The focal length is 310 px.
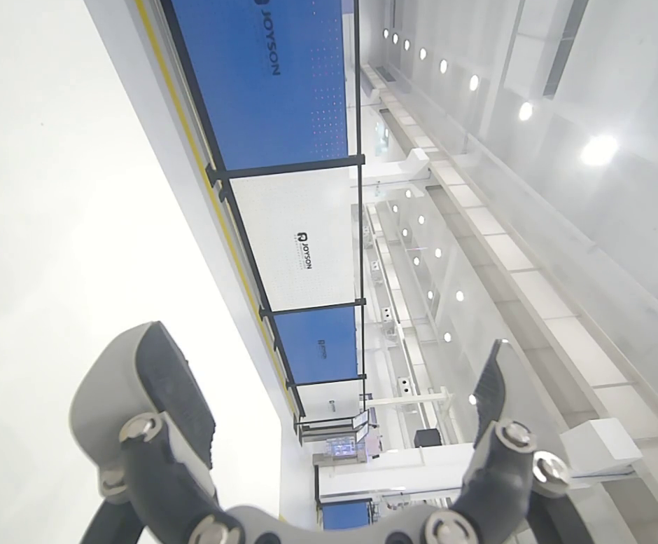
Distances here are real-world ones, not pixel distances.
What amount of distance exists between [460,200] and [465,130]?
3.542ft

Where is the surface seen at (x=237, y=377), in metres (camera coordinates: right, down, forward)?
(-0.176, 0.210, 0.581)

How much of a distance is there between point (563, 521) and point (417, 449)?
3976 millimetres

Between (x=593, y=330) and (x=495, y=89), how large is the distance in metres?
3.164

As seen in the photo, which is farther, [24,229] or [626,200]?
[626,200]

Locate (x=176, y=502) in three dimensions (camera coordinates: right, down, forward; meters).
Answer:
(-0.033, 0.050, 0.061)

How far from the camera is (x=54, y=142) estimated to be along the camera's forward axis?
23.5cm

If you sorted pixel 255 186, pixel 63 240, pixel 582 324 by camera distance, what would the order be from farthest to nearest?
1. pixel 582 324
2. pixel 255 186
3. pixel 63 240

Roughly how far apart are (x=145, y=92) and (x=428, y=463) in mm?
3864

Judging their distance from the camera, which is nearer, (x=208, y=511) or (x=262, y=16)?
(x=208, y=511)

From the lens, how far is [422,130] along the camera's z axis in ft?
19.712

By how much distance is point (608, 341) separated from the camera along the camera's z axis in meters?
3.031

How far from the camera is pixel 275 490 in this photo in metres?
0.768

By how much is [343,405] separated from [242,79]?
2.689m

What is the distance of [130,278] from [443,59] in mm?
6303

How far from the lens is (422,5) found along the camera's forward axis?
5812 millimetres

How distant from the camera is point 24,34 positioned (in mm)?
230

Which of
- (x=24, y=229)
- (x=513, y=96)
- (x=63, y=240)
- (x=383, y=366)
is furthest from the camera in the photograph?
(x=383, y=366)

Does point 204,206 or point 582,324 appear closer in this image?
point 204,206

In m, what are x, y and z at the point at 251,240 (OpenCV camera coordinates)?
(-0.481, -0.174, 1.997)

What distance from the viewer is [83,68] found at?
276 millimetres

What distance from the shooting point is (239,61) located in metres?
1.614

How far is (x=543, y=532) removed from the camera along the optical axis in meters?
0.067
